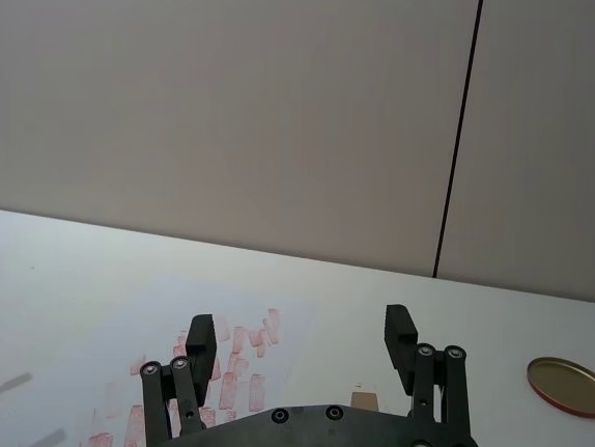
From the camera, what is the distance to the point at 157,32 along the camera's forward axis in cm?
50.8

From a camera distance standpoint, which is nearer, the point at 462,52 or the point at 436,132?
the point at 462,52

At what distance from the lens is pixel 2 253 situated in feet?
1.83

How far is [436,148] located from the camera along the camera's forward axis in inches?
18.83

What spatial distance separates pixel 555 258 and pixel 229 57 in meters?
0.46

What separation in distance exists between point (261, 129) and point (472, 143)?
0.832ft

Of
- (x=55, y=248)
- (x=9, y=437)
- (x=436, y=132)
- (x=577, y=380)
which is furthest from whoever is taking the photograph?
(x=55, y=248)

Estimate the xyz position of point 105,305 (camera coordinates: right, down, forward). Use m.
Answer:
(-0.222, 0.095, 0.465)

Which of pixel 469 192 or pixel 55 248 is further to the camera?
pixel 55 248

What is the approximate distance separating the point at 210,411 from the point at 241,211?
0.30m

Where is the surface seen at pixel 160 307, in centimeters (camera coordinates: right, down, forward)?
(-15.7, 9.6, 46.4)

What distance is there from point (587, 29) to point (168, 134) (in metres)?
0.49

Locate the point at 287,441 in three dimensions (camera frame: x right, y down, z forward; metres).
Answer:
(-0.002, 0.051, 0.096)

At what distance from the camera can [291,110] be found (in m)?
0.51

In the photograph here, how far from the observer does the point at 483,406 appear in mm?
360

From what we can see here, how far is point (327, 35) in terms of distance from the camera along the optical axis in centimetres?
45.9

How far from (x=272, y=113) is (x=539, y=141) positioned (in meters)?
0.31

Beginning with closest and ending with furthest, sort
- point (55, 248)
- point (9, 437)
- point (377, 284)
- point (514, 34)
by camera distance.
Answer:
point (9, 437)
point (514, 34)
point (377, 284)
point (55, 248)

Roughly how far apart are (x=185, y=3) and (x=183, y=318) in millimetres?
374

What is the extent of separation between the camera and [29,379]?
364 mm

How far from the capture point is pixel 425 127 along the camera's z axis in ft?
1.55

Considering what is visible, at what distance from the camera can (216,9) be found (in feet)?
1.57
